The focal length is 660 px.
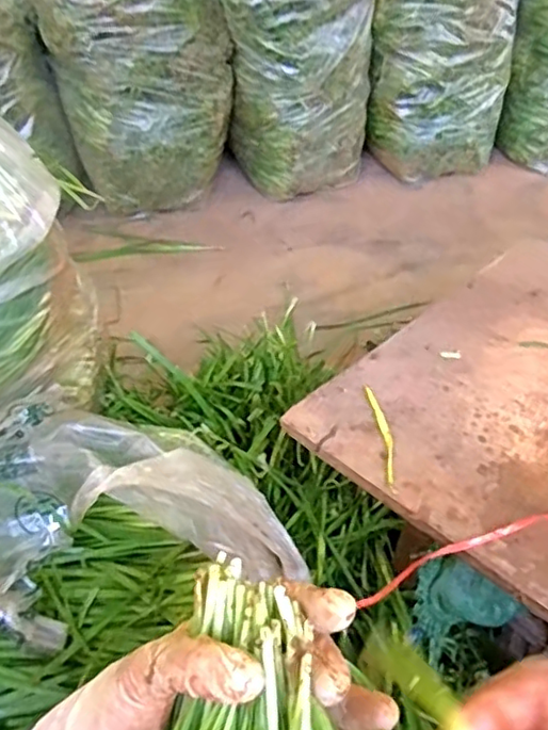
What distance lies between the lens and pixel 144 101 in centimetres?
134.1

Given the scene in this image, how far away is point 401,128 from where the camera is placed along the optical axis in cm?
151.2

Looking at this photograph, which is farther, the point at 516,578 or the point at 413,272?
the point at 413,272

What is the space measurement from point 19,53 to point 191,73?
1.058 feet

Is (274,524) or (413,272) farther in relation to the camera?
(413,272)

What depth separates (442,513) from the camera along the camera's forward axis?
1.591 feet

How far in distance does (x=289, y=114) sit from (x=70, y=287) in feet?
2.630

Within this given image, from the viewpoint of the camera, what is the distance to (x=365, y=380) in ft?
1.940

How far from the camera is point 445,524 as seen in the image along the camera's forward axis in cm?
47.6

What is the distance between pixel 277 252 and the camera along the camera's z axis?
136.8cm

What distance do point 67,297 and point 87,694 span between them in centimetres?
54.2

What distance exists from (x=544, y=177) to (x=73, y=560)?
4.765 ft

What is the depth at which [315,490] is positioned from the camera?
0.787 meters

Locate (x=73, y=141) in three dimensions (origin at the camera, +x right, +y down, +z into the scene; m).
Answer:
(-0.438, -0.484, 1.465)

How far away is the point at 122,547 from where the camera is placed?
639 millimetres

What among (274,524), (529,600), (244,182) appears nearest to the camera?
(529,600)

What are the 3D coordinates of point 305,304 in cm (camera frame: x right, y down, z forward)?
(5.9, -11.3, 125.3)

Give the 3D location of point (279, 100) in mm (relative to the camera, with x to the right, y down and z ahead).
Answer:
(12, -537, 1385)

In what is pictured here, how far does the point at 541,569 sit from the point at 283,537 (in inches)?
9.34

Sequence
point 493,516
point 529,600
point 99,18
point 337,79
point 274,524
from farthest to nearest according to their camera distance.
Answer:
point 337,79 → point 99,18 → point 274,524 → point 493,516 → point 529,600

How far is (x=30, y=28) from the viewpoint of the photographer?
1324 millimetres

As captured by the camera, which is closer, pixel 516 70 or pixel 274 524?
pixel 274 524
